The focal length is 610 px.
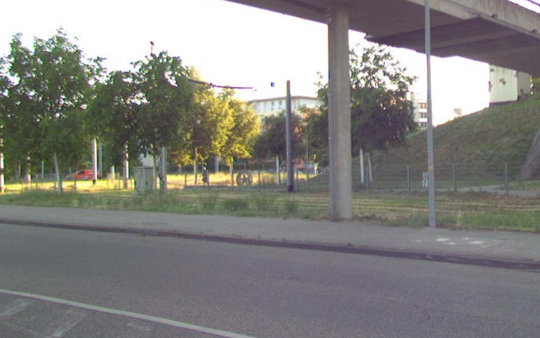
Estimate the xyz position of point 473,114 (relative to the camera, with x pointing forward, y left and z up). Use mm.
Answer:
(45326, -15630, 4095)

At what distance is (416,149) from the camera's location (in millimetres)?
43734

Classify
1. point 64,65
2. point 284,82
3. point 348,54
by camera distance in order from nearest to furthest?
point 348,54 → point 64,65 → point 284,82

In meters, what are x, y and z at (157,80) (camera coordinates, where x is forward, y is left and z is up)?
(25.15, 4.37, 3.40)

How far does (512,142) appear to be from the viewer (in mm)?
38991

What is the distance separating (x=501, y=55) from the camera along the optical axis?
80.6 feet

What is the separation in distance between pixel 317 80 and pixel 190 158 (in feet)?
75.1

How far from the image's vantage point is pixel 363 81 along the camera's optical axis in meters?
34.4

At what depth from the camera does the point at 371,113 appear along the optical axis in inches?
1283

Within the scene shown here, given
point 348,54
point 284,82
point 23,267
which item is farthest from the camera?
point 284,82

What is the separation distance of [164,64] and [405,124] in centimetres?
1425

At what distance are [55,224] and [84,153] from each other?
13.0 meters

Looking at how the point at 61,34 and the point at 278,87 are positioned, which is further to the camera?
the point at 278,87

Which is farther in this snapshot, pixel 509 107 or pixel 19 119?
pixel 509 107

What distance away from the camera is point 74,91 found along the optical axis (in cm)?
2940

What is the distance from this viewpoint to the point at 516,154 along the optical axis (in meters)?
37.5

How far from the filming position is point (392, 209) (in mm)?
22984

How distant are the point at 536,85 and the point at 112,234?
47448mm

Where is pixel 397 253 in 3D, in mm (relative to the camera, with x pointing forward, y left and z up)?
(10797, -2297, -1480)

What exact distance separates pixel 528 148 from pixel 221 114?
89.2 ft

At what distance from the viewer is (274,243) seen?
12873 millimetres

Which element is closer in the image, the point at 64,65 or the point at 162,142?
the point at 162,142

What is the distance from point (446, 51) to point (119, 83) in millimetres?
12588
